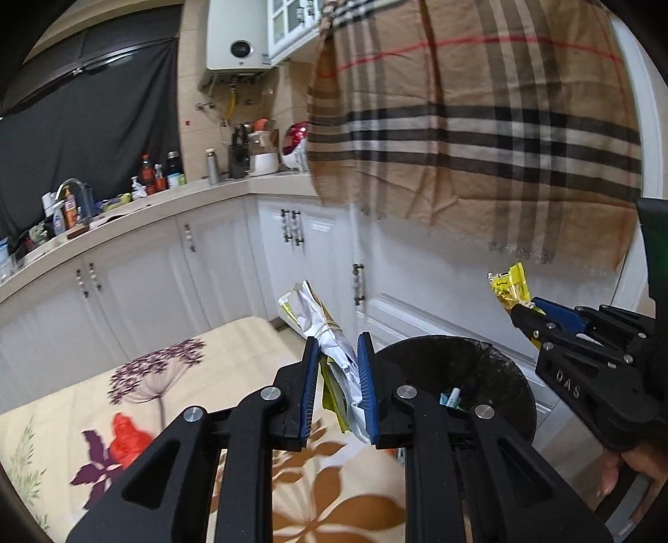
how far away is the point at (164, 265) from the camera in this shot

It's roughly 86.2 cm from the lens.

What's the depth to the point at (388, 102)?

I'd estimate 36.2 cm.

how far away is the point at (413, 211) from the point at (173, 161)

They're about 150.3 cm apart.

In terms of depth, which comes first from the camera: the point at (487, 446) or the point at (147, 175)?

It looks like the point at (487, 446) is nearer.

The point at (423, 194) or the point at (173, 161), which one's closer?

The point at (423, 194), by the look of it.

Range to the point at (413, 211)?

That's 40.6 cm.

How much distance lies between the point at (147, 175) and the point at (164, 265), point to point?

My estimate is 75.1 cm.

